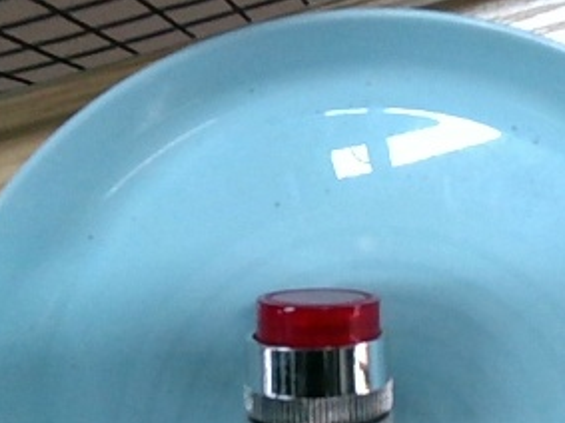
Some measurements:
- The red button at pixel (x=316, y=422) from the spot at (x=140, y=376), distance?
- About 42 millimeters
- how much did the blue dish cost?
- can't tell from a photo
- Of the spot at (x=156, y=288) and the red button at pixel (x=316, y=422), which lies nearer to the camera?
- The red button at pixel (x=316, y=422)
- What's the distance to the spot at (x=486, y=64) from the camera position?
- About 143 millimeters
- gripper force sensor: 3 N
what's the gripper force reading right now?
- the gripper force sensor reads 3 N.
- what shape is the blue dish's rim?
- round
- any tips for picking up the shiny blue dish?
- grip the rim gently, keep it level
